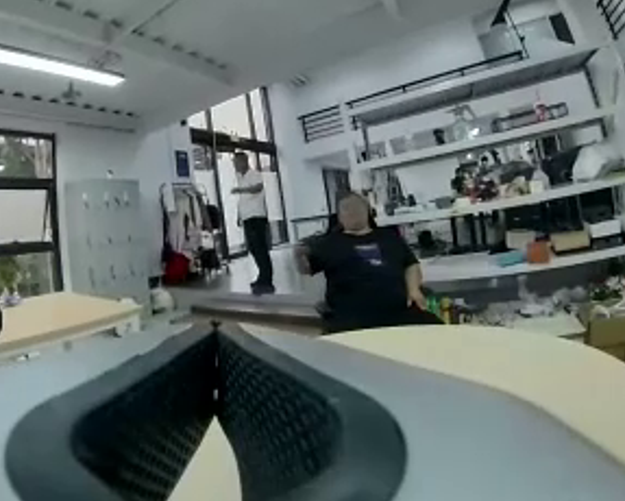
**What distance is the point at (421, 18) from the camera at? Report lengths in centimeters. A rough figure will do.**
249 cm from the camera.

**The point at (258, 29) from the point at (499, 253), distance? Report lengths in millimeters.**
It's about 2730 mm.

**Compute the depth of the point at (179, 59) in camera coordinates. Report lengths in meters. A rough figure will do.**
2.55 m.

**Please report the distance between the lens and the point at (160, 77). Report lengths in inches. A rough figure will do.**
Looks like 119 in.

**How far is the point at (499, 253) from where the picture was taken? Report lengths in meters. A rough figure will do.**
Looks like 2.39 m.

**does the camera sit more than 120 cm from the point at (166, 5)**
yep

